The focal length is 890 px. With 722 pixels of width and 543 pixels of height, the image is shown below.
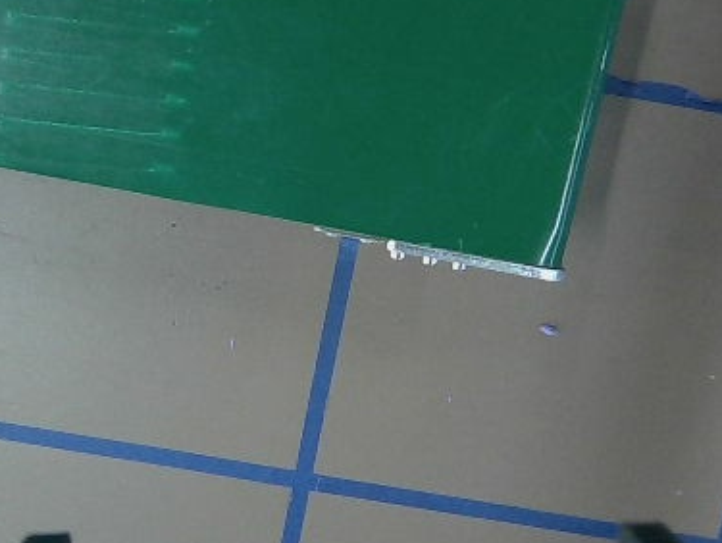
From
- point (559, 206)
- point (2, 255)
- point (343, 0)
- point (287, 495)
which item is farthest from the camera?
point (287, 495)

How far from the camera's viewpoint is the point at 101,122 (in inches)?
14.66

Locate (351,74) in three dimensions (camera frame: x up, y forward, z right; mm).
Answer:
(84, 378, -4)

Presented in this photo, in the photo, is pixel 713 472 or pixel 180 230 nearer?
pixel 180 230

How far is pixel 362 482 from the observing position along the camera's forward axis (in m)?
0.498

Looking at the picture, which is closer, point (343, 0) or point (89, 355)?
point (343, 0)

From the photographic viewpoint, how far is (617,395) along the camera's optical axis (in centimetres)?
49.8

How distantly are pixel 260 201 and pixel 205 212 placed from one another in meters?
0.081

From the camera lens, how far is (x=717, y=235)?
18.93 inches

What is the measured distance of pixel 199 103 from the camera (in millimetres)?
374

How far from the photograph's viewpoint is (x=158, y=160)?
1.238 ft

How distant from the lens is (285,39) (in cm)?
37.2

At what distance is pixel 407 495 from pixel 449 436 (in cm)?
4.1

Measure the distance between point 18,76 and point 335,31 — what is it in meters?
0.137

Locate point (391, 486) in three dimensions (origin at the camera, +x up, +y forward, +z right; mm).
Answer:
(-117, 500, 16)

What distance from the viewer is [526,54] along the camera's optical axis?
1.256 ft

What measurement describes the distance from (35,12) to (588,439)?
357 millimetres

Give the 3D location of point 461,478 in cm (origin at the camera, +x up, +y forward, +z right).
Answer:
(-11.3, 50.2, 5.4)

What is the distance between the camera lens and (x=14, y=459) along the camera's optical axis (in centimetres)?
48.0

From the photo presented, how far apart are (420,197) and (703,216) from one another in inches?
6.84

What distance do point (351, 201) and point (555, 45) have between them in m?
0.109

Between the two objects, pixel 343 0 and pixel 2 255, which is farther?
pixel 2 255

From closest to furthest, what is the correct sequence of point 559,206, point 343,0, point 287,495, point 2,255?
point 343,0, point 559,206, point 2,255, point 287,495
